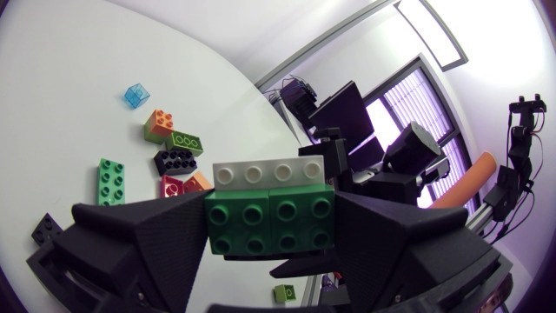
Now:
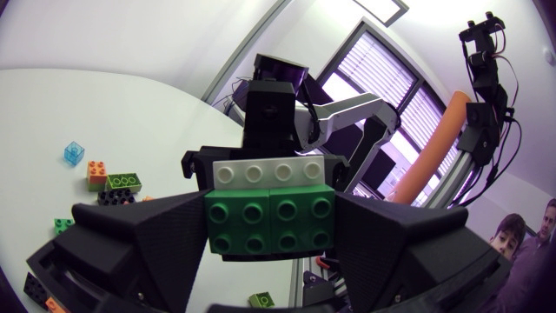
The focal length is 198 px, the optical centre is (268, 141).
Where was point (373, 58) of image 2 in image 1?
[418, 96]
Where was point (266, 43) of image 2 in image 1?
[327, 51]
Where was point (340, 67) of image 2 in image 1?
[386, 95]
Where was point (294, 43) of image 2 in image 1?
[351, 58]
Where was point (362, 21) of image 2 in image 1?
[418, 57]
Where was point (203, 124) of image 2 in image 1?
[256, 109]
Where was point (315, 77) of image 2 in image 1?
[362, 96]
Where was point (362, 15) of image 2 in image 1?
[420, 51]
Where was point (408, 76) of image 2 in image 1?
[446, 123]
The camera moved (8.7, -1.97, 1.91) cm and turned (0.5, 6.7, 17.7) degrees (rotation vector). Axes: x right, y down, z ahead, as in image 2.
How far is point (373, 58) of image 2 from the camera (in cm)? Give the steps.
In image 1: (418, 96)
Lens distortion: too large to triangulate
Depth ≈ 223.4 cm
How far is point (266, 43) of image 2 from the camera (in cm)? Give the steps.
In image 1: (327, 51)
Lens distortion: too large to triangulate
Depth ≈ 188.8 cm
